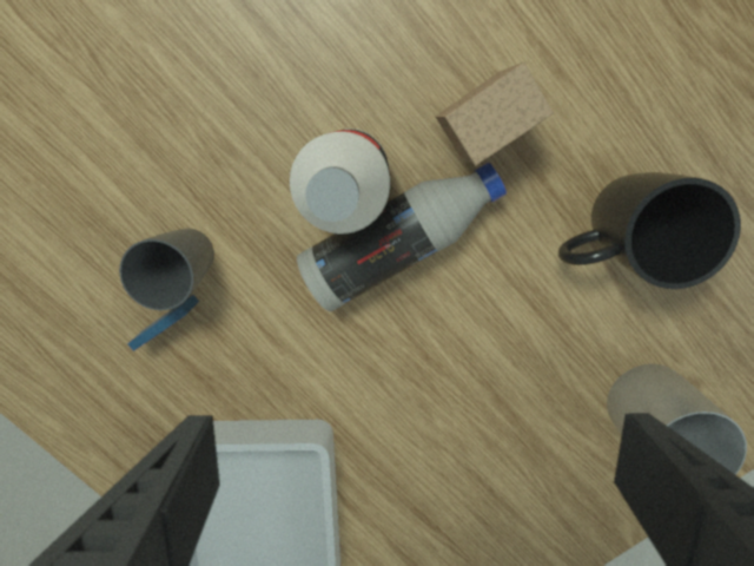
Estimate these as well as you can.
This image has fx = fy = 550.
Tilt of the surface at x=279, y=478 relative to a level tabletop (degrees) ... 0°
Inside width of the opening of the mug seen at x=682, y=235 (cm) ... 7.4cm
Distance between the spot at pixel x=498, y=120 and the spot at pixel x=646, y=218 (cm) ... 19.0cm
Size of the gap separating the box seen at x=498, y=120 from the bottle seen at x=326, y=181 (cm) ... 5.0cm
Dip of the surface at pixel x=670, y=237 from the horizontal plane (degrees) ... 82°
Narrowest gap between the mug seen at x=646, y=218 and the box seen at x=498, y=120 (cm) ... 9.0cm
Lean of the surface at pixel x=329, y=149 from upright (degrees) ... 30°
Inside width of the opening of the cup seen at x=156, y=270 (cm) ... 5.4cm
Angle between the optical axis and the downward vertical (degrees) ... 17°
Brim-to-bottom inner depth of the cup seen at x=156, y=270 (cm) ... 7.3cm
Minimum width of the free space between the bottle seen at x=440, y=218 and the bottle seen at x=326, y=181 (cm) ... 0.5cm
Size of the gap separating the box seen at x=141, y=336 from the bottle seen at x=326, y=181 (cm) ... 15.4cm
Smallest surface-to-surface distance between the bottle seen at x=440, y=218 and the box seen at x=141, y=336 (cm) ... 11.0cm
